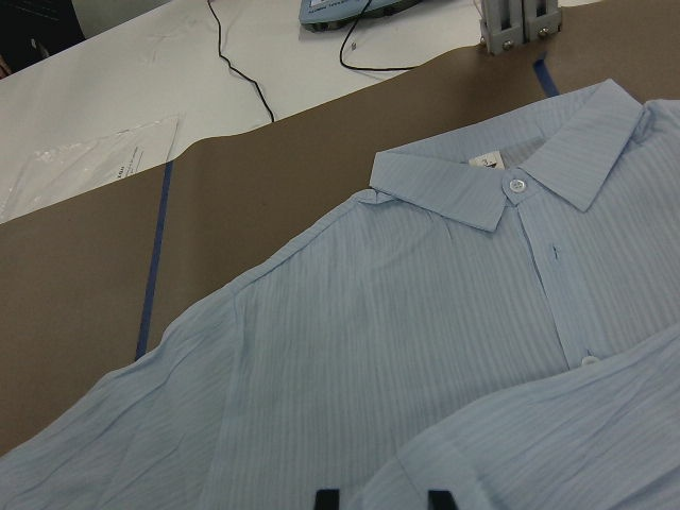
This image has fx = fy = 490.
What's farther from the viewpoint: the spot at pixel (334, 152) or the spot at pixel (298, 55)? That would be the spot at pixel (298, 55).
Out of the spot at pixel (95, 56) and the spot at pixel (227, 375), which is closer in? Should be the spot at pixel (227, 375).
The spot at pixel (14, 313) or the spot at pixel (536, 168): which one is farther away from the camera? The spot at pixel (14, 313), I'd say.
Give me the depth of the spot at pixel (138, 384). It's 0.407 m away.
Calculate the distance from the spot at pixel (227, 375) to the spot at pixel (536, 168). Approximately 0.293 m.
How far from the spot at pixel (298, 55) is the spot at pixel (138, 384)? approx 0.585 m
